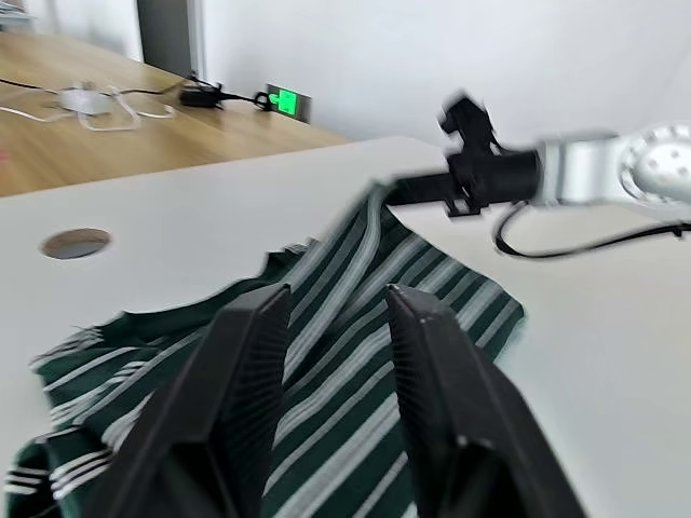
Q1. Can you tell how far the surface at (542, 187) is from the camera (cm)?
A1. I'd say 28.5 cm.

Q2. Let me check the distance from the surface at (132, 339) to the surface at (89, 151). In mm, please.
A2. My estimate is 397 mm.

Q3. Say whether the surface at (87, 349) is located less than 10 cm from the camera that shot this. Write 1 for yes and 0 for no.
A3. 0

